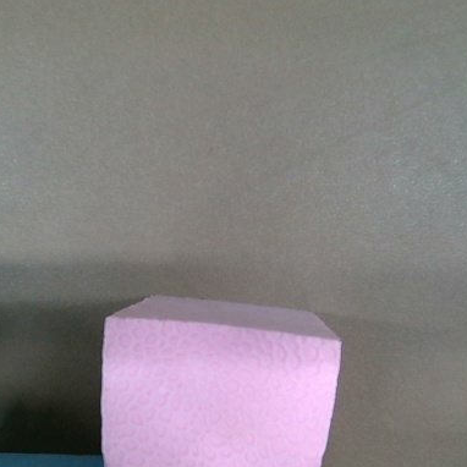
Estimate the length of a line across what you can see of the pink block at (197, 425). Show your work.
Real size: about 5.6 cm
Edges: (102, 416), (327, 438)
Apparent size = sqrt((327 - 102)^2 + (438 - 416)^2) = 226 px
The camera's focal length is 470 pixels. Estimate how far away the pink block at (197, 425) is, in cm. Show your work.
Distance from the camera = focal length * real size / apparent size = 470 * 5.6 / 226 = 11.6 cm
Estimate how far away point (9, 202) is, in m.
0.177
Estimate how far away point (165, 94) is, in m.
0.172
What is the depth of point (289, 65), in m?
0.171
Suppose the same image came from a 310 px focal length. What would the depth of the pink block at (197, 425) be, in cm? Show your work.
Distance from the camera = focal length * real size / apparent size = 310 * 5.6 / 226 = 7.7 cm
